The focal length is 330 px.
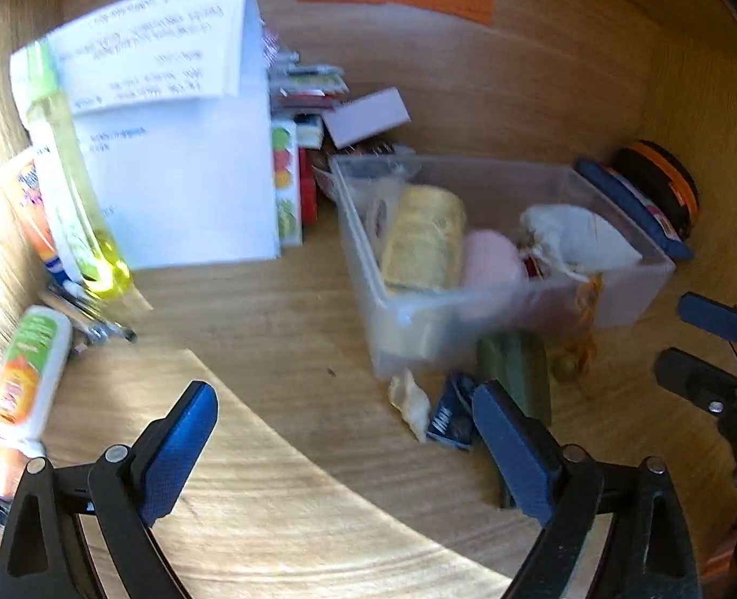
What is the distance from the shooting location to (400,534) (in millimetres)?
128

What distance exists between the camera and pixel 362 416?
174mm

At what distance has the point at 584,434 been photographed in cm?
16.6

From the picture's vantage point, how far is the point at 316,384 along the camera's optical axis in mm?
185

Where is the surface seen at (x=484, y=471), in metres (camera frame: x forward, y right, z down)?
(0.153, 0.064, 0.092)

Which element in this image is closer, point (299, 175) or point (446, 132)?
point (299, 175)

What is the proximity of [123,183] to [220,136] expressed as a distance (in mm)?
89

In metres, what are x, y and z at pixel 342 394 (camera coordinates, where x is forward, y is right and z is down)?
(0.183, -0.014, 0.054)

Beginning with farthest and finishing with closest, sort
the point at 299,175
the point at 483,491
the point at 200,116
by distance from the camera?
the point at 299,175 → the point at 200,116 → the point at 483,491

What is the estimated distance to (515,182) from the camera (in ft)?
0.937

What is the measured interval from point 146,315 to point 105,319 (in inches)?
1.43

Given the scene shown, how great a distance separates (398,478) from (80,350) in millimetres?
234

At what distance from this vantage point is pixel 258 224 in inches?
9.56

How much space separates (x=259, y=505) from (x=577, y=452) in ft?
0.457

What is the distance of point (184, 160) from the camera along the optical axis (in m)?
0.193

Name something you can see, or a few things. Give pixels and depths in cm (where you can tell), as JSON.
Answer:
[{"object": "yellow bottle", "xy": [72, 183], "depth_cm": 15.1}, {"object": "yellow block", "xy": [424, 239], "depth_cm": 18.7}, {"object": "clear plastic bin", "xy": [631, 288]}, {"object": "white cloth bag", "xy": [573, 239], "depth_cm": 20.9}, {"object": "small dark packet", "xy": [454, 414], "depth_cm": 16.9}, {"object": "green box", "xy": [518, 368], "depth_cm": 15.1}]

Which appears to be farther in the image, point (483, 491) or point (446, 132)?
point (446, 132)

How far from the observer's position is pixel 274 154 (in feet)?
0.710
